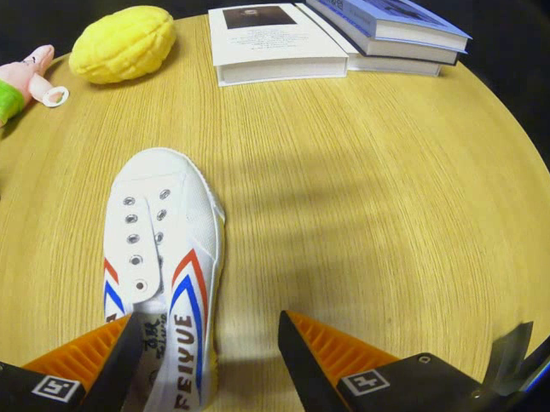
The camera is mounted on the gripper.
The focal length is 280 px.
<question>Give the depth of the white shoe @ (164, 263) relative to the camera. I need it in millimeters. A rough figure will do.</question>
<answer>150</answer>
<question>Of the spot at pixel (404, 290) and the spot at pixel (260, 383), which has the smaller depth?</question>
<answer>spot at pixel (260, 383)</answer>
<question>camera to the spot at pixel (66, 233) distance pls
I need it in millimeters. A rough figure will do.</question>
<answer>209</answer>
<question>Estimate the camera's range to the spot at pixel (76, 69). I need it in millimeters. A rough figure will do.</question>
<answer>256</answer>
